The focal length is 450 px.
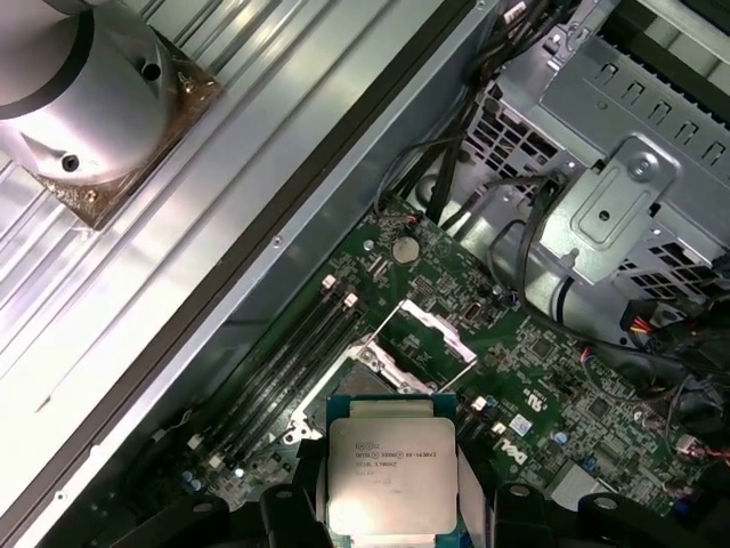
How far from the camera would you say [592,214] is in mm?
254

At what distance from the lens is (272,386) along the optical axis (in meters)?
0.331

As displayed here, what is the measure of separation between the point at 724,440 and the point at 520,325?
157 mm

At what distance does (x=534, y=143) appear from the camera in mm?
276

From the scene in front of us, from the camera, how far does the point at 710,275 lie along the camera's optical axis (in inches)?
10.28

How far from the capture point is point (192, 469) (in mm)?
327

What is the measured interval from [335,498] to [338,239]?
0.702ft

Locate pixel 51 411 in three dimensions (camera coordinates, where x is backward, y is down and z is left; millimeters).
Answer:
(-360, 106, 253)

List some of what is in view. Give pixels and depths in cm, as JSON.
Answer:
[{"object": "cpu cover", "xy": [427, 337], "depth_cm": 33.2}]

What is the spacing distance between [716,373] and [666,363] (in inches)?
1.95

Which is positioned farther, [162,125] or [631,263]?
[162,125]

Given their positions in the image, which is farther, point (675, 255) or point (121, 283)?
point (121, 283)

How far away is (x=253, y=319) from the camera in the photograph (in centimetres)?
28.3

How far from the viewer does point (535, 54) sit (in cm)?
26.3

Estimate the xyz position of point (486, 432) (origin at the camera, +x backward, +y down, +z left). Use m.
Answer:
(-0.319, 0.108, -0.086)

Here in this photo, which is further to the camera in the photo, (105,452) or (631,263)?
(631,263)

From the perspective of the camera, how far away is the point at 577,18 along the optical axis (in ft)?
0.752

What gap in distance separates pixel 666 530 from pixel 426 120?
0.258m
